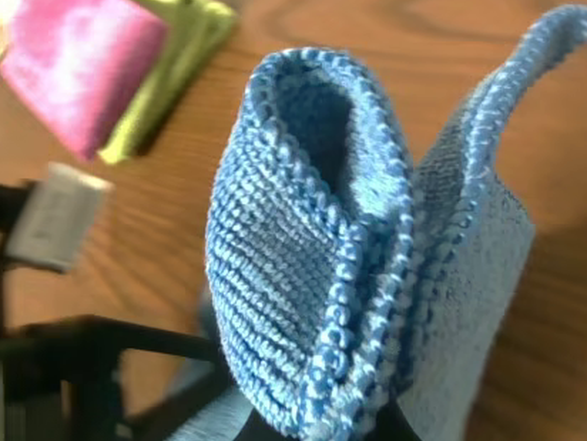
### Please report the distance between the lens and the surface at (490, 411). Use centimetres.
In this image, the depth of the surface at (490, 411) is roughly 18.2 cm.

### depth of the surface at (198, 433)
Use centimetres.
Looking through the camera, the surface at (198, 433) is about 23.6 cm away.

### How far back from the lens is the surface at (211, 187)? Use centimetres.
The camera is separated from the surface at (211, 187) by 33.5 cm.

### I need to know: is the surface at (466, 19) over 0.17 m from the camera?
yes

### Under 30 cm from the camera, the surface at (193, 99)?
no

